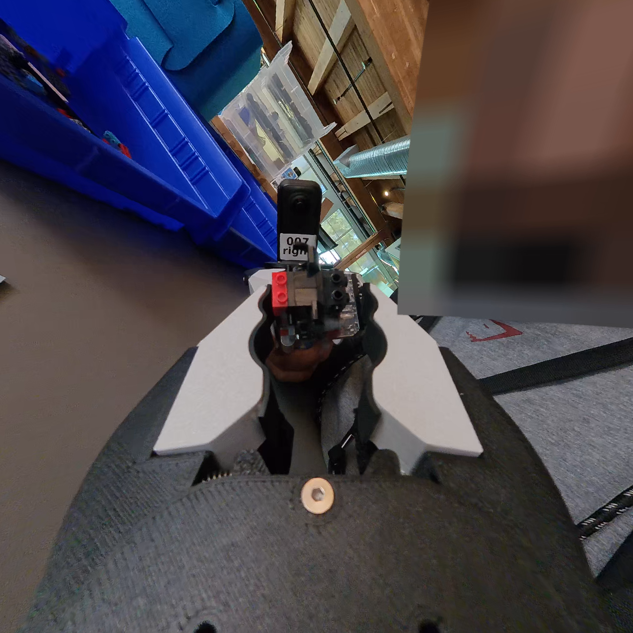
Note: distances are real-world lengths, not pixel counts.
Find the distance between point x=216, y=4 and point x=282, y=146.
124.9 centimeters
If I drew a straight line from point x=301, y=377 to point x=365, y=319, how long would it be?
17.3 centimeters
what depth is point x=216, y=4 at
39.6 centimeters
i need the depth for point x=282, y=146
153.3 centimeters
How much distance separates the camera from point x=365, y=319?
13.2 centimeters
